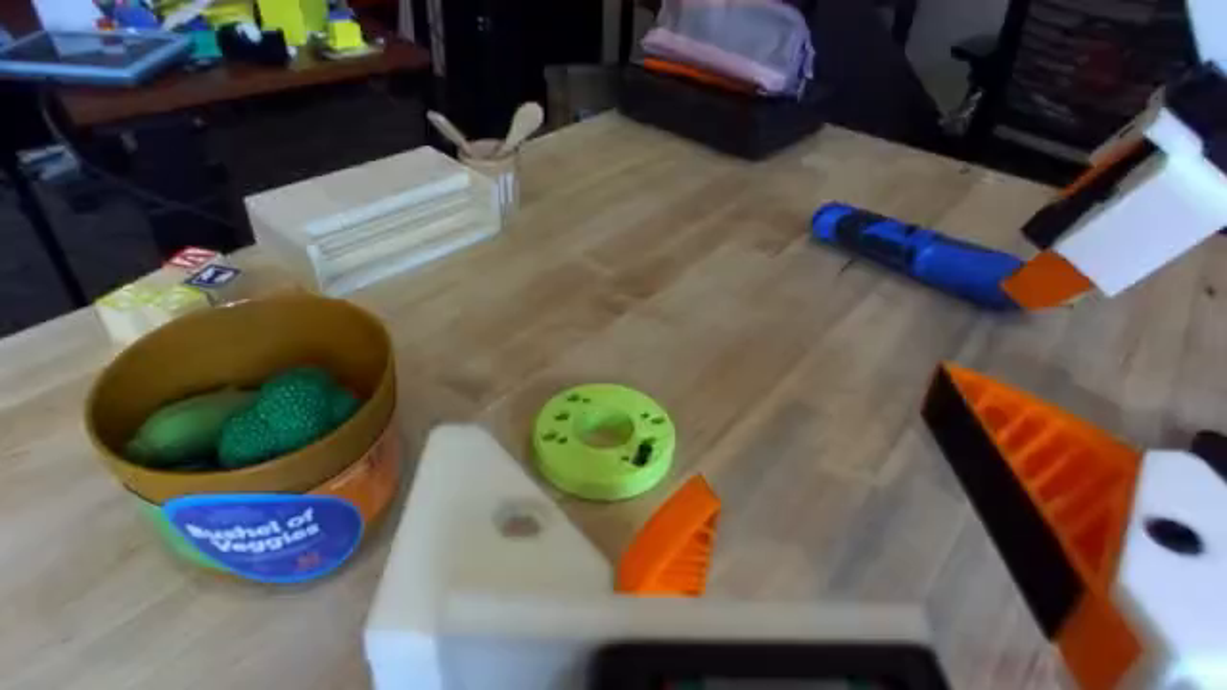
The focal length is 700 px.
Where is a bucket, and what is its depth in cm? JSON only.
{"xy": [246, 455], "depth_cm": 30.3}
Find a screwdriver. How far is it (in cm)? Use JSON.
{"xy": [919, 253], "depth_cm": 61.3}
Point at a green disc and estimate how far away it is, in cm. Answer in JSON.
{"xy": [604, 439], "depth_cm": 44.1}
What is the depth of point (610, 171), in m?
0.786
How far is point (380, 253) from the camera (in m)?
0.589
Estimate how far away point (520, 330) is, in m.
0.542
